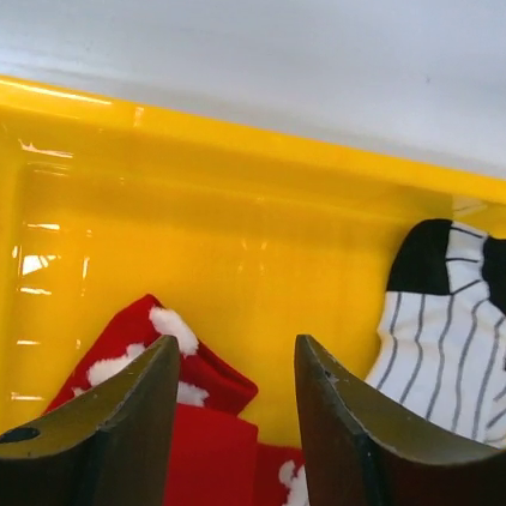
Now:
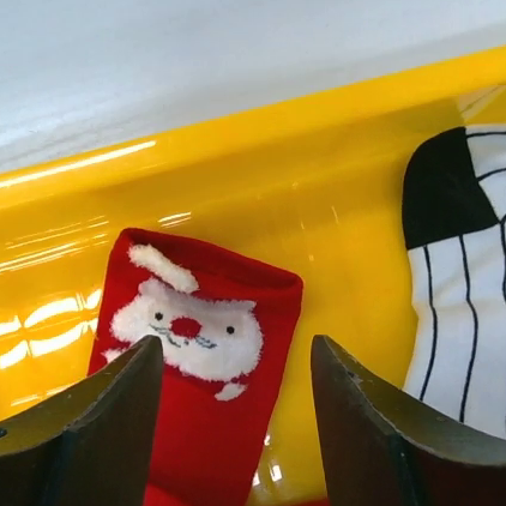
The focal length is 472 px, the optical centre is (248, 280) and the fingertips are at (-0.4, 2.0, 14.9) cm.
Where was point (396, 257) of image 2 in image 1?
[377, 292]
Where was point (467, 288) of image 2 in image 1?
[417, 332]
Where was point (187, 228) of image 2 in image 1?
[246, 208]
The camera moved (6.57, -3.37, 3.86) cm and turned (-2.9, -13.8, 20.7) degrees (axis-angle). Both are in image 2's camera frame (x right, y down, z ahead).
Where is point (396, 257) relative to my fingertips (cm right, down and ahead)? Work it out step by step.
Match in image 1: (377, 292)
Lens distortion: small
With the camera's turn undone = (377, 292) rotated by (2.9, 13.8, -20.7) degrees = (499, 195)
Parallax in x = 499 − 396 = 103 px
Pixels from centre = 499 − 248 = 251 px
Depth = (focal length × move right − pixels from centre × move ahead) / parallax = (472 × 6.57 − 251 × 3.86) / 103 = (3101.04 − 968.86) / 103 = 2132.18 / 103 = 20.7 cm
Right of the camera = (x − centre x) × depth / focal length = (396 − 248) × 20.7 / 472 = 6.5 cm
Down from the camera = (y − centre y) × depth / focal length = (257 − 280) × 20.7 / 472 = -1.0 cm
From the fingertips = (right, down, depth) − fingertips = (6.5, -1.0, 20.7) − (-0.4, 2.0, 14.9) = (6.9, -3.0, 5.8) cm
Would closing now pinch that exact spot? no
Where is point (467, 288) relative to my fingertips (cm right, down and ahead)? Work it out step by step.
Match in image 1: (417, 332)
Lens distortion: small
With the camera's turn undone = (417, 332) rotated by (2.9, 13.8, -20.7) degrees = (562, 220)
Parallax in x = 562 − 467 = 95 px
Pixels from centre = 562 − 248 = 314 px
Depth = (focal length × move right − pixels from centre × move ahead) / parallax = (472 × 6.57 − 314 × 3.86) / 95 = (3101.04 − 1212.04) / 95 = 1889 / 95 = 19.9 cm
Right of the camera = (x − centre x) × depth / focal length = (467 − 248) × 19.9 / 472 = 9.2 cm
Down from the camera = (y − centre y) × depth / focal length = (288 − 280) × 19.9 / 472 = 0.3 cm
From the fingertips = (right, down, depth) − fingertips = (9.2, 0.3, 19.9) − (-0.4, 2.0, 14.9) = (9.6, -1.7, 5.0) cm
Would closing now pinch that exact spot? no
